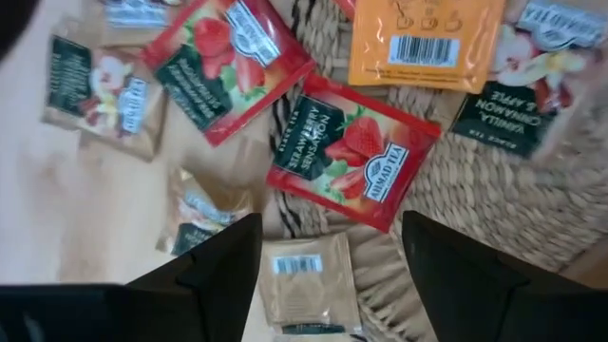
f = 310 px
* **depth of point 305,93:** 0.163 m
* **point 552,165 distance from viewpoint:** 0.159 m
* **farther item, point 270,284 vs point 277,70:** Point 270,284
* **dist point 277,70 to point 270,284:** 0.135 m
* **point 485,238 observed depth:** 0.177 m
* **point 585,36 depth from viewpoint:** 0.133 m
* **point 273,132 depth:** 0.177 m
